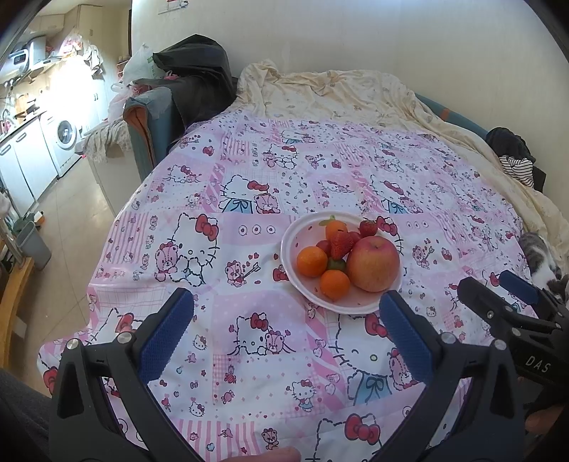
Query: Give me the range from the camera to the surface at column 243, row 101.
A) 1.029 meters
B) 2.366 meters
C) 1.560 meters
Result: A
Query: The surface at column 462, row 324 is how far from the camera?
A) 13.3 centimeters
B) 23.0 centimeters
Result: B
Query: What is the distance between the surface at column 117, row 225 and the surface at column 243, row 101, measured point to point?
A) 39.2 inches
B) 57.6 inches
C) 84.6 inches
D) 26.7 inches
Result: A
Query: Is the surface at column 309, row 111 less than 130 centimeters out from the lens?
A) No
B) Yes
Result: B
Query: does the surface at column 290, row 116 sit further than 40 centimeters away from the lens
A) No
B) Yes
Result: B
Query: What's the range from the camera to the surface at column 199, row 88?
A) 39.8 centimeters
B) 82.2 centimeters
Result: B
